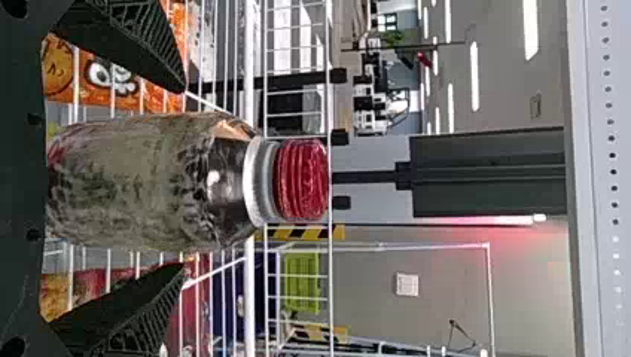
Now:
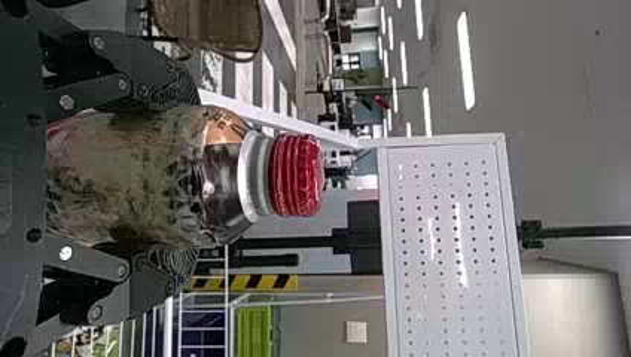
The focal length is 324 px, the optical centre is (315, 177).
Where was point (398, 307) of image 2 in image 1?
[592, 167]
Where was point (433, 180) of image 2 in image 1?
out of view
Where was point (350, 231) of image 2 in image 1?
[415, 165]
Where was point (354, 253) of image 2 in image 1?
[418, 191]
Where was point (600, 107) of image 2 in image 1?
out of view
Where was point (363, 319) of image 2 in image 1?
[416, 271]
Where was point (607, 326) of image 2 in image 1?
out of view
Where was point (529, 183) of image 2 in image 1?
hidden
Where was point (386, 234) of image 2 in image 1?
[574, 62]
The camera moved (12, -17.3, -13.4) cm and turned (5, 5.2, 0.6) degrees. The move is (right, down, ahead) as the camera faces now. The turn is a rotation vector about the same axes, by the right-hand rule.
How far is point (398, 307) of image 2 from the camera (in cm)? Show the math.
Same point in image 1: (592, 167)
Lens distortion: small
Without the rotation = (592, 167) rotated by (-5, -5.2, -0.6) degrees = (545, 192)
Parallax in x = 545 − 398 = 147 px
Pixels from centre = 545 − 315 = 230 px
Depth = (focal length × move right − pixels from centre × move ahead) / parallax = (324 × 12 − 230 × (-13.4)) / 147 = (3888 − (-3082)) / 147 = 6970 / 147 = 47.4 cm
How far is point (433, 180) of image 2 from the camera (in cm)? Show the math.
Same point in image 1: out of view, so can't triangulate
Depth ≈ 48.2 cm
